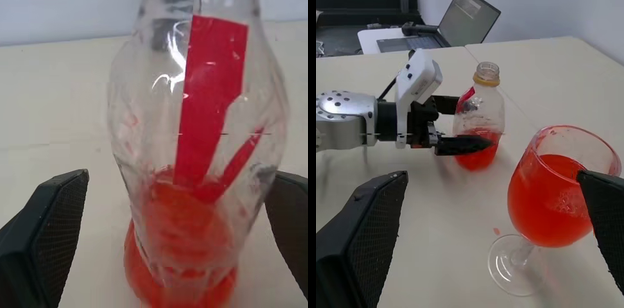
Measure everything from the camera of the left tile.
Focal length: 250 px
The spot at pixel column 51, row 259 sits 0.066 m from the camera.
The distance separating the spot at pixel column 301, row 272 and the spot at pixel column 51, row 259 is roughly 0.070 m.
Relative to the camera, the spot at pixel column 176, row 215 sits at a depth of 0.086 m.
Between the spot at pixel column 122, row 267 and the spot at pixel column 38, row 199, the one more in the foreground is the spot at pixel column 38, row 199.
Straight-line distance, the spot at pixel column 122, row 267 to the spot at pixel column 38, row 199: 0.041 m.
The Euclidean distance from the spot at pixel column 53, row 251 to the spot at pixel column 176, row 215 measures 0.040 m.
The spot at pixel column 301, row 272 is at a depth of 0.072 m.
